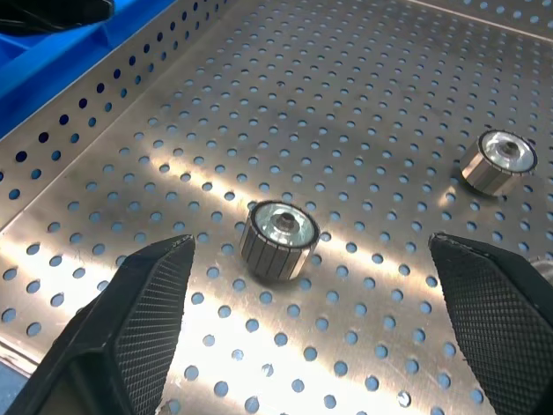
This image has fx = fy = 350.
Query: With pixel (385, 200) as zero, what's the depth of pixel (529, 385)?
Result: -165 mm.
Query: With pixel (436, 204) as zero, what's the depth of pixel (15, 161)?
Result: -52 mm.
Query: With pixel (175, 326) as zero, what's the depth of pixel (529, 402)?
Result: -21 mm.
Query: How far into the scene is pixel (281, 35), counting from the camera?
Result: 312 mm.
